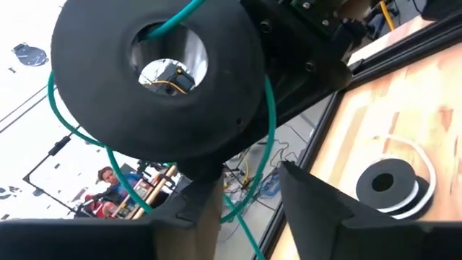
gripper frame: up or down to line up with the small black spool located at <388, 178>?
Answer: down
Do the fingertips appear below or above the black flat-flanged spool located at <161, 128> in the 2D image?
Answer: below
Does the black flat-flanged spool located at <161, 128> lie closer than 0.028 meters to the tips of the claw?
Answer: nope
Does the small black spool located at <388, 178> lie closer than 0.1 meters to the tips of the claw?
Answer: nope
